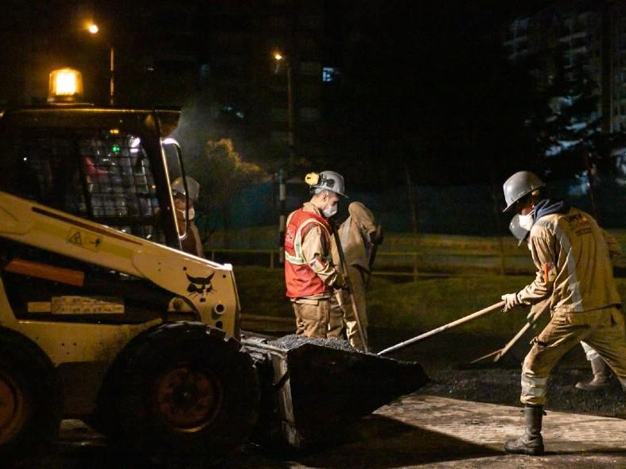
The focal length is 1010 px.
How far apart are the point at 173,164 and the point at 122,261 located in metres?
0.99

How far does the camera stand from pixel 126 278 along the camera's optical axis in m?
6.02

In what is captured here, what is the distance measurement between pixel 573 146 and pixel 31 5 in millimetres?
29500

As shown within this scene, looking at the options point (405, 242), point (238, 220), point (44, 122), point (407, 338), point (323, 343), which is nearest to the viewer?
point (44, 122)

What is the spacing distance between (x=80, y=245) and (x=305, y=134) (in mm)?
37724

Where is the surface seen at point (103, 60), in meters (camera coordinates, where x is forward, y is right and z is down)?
(24.35, -5.04, -4.17)

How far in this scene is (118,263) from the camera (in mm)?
5924

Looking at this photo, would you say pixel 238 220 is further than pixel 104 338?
Yes

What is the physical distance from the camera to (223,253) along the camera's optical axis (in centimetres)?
3518

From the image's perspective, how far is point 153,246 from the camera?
6.01 metres

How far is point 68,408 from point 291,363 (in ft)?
4.41

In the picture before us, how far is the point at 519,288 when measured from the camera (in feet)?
56.9

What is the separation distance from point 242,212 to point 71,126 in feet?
124

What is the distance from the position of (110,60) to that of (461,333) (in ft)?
29.6

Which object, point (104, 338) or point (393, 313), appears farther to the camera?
point (393, 313)

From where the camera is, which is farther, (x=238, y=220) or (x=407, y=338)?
(x=238, y=220)

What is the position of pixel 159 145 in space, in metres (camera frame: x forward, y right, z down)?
(6.16, -0.93, -0.54)

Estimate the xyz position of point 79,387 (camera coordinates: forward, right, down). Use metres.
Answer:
(5.92, -1.36, 0.89)

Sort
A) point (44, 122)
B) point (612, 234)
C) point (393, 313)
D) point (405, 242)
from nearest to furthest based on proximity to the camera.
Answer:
point (44, 122) < point (393, 313) < point (612, 234) < point (405, 242)

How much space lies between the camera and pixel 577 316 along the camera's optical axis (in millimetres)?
6397

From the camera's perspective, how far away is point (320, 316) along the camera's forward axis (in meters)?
8.20

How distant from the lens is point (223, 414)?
6032mm

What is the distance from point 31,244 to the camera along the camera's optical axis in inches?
225
